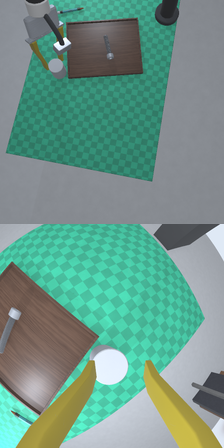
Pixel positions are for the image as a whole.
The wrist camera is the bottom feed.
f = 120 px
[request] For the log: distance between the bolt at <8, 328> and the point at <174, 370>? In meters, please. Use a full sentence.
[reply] The distance from the bolt at <8, 328> to the point at <174, 370> is 1.522 m.
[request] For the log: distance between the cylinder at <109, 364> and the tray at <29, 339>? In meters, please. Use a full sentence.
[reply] The distance from the cylinder at <109, 364> to the tray at <29, 339> is 0.160 m.
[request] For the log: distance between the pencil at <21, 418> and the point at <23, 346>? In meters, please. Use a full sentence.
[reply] The distance from the pencil at <21, 418> to the point at <23, 346> is 0.178 m.
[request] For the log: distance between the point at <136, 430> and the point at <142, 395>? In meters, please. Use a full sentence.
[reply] The distance from the point at <136, 430> to the point at <142, 395> is 0.571 m.
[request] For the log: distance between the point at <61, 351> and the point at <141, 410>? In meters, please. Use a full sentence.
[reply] The distance from the point at <61, 351> to the point at <141, 410> is 1.345 m.
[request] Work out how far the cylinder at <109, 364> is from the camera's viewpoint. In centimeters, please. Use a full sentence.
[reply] Along the camera's viewing axis, the cylinder at <109, 364> is 15.3 cm out.
